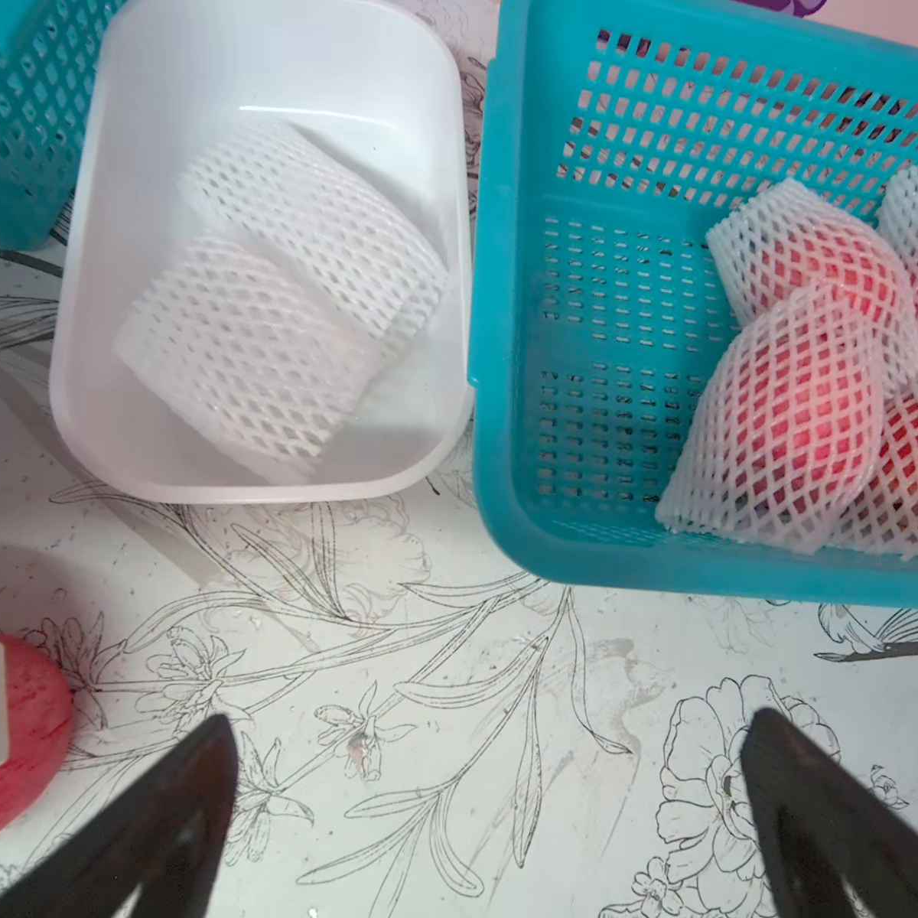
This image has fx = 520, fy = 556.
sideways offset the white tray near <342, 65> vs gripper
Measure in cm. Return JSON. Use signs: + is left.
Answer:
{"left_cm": 8.8}
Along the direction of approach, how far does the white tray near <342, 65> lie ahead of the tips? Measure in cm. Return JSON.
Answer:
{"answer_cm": 29.2}
